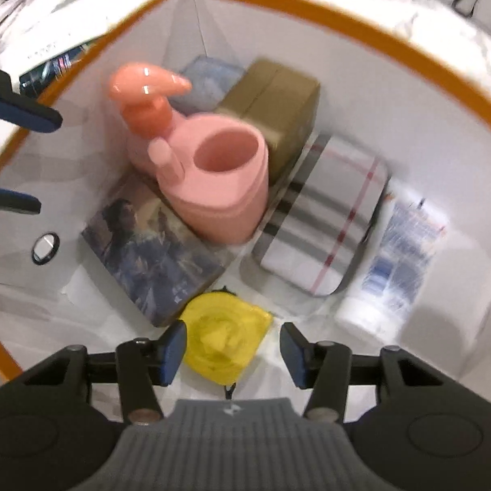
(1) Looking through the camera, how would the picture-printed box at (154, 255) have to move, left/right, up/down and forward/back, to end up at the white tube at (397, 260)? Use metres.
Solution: 0.153 to the right, 0.003 down and 0.002 forward
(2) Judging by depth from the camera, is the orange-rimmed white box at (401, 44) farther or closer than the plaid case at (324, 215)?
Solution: closer
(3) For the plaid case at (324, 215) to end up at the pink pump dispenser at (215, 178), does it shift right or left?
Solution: left
